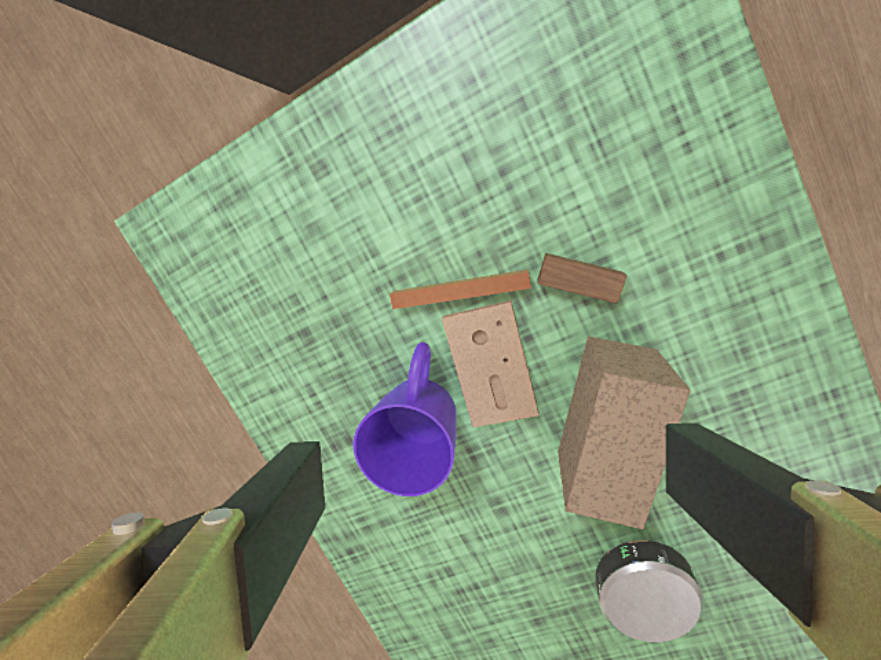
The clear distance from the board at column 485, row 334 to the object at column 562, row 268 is 0.03 m.
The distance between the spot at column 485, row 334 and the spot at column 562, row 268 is 0.08 m.
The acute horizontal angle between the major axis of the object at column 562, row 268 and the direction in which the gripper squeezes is 16 degrees.
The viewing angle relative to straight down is 19 degrees.
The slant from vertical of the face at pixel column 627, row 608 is 90 degrees.
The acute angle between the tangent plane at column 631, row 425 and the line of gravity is 90 degrees.
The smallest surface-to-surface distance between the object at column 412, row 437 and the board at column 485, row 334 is 0.01 m.
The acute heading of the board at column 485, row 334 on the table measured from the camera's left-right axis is 74 degrees.
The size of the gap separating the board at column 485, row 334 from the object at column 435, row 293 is 0.01 m.
